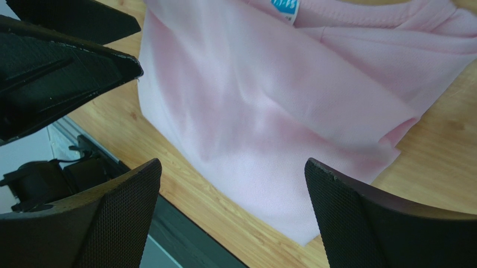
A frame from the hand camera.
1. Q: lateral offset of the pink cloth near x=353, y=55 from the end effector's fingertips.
right: 8 cm
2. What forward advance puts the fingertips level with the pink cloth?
roughly 7 cm
